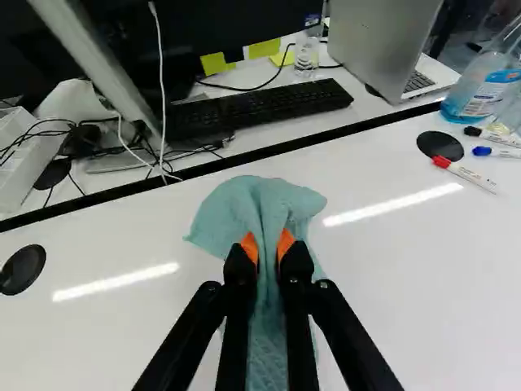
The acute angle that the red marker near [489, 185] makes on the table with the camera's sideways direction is 45 degrees.
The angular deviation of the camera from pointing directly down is 33 degrees.
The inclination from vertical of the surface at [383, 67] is 4 degrees.
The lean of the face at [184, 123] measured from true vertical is 88 degrees.
